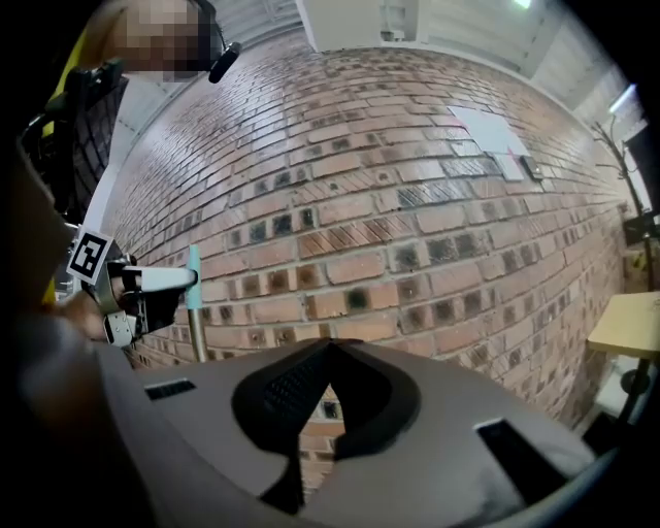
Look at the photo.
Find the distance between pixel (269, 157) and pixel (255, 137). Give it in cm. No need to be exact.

14

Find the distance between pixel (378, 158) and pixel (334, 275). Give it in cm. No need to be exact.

29

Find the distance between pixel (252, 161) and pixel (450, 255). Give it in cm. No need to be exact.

56

